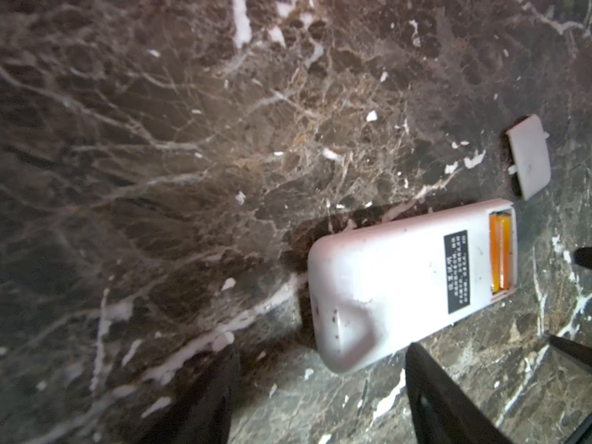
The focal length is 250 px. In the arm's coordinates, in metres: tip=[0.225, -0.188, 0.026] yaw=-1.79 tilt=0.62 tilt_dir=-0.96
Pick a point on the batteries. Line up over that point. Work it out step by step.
Batteries: pixel (500, 255)
Where the gripper would land: (300, 337)
Gap right in the picture ≈ 0.115 m
Gap up in the picture ≈ 0.028 m
Picture right, in the arm's axes = (cos(yaw), sin(yaw)) = (cos(-1.79), sin(-1.79)) = (-0.217, -0.976)
Picture up, in the arm's axes = (-sin(yaw), cos(yaw)) = (0.976, -0.217)
Move = gap right * picture right + gap up * picture up = 0.115 * (-0.217, -0.976) + 0.028 * (0.976, -0.217) = (0.002, -0.118) m
Goal = tip + move = (0.225, -0.188) + (0.002, -0.118) = (0.227, -0.306) m
Length of the move = sqrt(0.002^2 + (-0.118)^2) = 0.118 m
Lined up before moving (within 0.02 m)? 0.118 >= 0.02, so no
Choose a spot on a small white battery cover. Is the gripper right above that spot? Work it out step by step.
Small white battery cover: pixel (529, 157)
Where the gripper would land: (300, 337)
Gap right in the picture ≈ 0.164 m
Gap up in the picture ≈ 0.085 m
Picture right, in the arm's axes = (cos(yaw), sin(yaw)) = (cos(-1.79), sin(-1.79)) = (-0.217, -0.976)
Picture up, in the arm's axes = (-sin(yaw), cos(yaw)) = (0.976, -0.217)
Move = gap right * picture right + gap up * picture up = 0.164 * (-0.217, -0.976) + 0.085 * (0.976, -0.217) = (0.047, -0.179) m
Goal = tip + move = (0.225, -0.188) + (0.047, -0.179) = (0.272, -0.367) m
Length of the move = sqrt(0.047^2 + (-0.179)^2) = 0.185 m
Lined up (within 0.02 m)? 0.185 >= 0.02, so no
